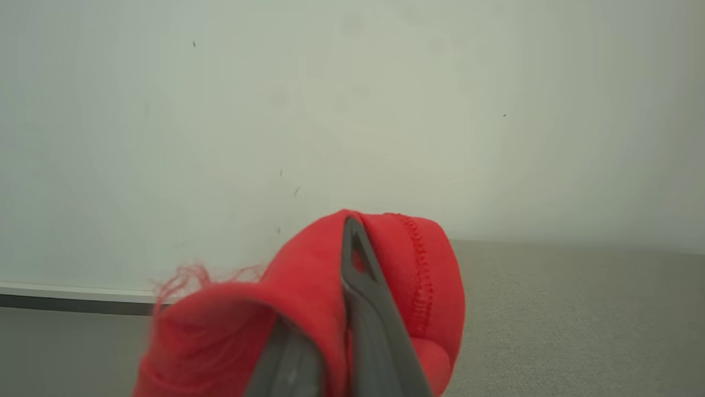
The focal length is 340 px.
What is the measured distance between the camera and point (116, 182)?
0.623 metres

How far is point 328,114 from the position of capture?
0.603m

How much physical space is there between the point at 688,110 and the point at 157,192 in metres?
1.047

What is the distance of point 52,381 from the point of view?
0.569 metres

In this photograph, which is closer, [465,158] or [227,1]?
[227,1]

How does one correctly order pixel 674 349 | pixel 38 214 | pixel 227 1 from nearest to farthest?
pixel 674 349 → pixel 227 1 → pixel 38 214

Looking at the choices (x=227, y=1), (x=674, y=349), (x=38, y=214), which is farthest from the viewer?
(x=38, y=214)

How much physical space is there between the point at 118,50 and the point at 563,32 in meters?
0.731

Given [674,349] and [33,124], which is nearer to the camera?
[674,349]

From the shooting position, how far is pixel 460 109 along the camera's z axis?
0.612 metres

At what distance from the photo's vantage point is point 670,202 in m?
0.719

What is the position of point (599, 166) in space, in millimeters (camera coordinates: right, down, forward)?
(501, -66, 671)

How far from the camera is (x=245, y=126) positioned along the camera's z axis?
0.602 metres

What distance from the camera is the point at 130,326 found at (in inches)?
27.85

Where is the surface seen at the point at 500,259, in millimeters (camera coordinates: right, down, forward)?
(233, 97, 520)

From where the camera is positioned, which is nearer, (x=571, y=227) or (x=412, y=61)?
(x=412, y=61)

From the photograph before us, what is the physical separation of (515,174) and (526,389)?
457mm

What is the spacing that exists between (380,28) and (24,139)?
653 mm

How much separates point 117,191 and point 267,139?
12.22 inches

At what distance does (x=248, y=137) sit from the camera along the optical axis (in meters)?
0.609

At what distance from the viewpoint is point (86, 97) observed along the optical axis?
561 mm

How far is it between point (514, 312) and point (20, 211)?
898 millimetres

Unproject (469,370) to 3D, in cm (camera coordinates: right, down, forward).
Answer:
(11.9, 17.5, 32.7)
